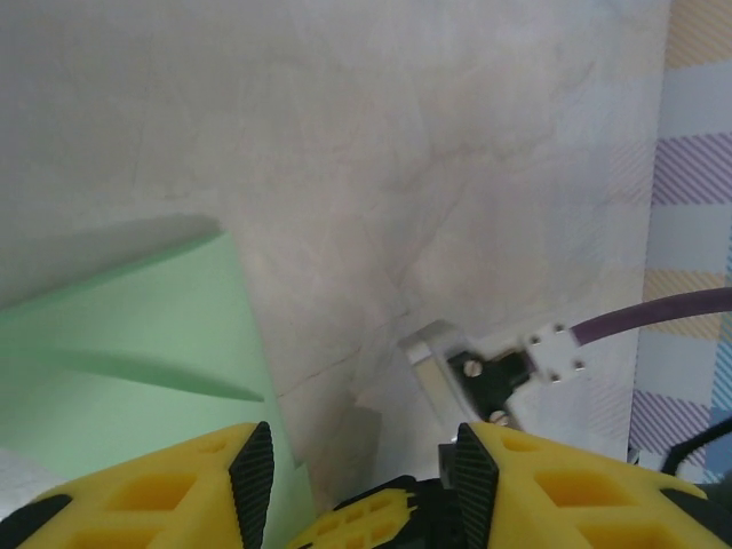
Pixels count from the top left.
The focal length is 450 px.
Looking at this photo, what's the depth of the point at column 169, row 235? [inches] 5.4 in
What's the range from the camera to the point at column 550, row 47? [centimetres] 31.2 cm
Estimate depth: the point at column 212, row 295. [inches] 5.9 in
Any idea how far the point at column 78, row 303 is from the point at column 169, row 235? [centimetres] 3.2 cm
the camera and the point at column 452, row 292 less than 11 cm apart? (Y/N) N
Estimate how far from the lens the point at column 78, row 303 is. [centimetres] 12.2 cm
